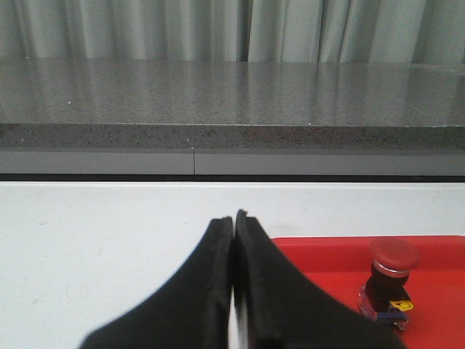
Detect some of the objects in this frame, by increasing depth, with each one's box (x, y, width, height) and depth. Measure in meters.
red tray: [272, 236, 193, 113]; 0.378 m
grey curtain: [0, 0, 465, 64]; 1.048 m

